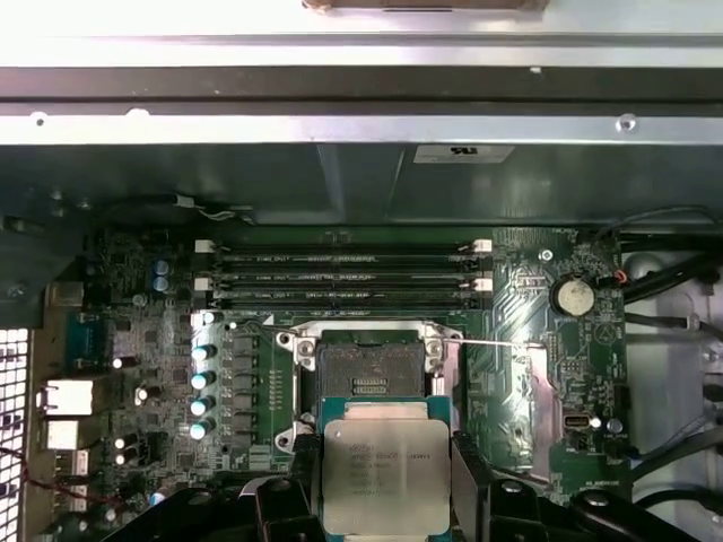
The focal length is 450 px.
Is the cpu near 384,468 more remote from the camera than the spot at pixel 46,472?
No
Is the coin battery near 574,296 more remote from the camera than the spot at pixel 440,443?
Yes
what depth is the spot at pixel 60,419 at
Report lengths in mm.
Roughly 218 mm
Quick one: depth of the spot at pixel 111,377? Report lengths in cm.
Roughly 23.7 cm
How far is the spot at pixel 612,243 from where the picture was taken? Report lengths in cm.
Roughly 25.3 cm
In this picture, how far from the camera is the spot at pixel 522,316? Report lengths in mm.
Roughly 250 mm
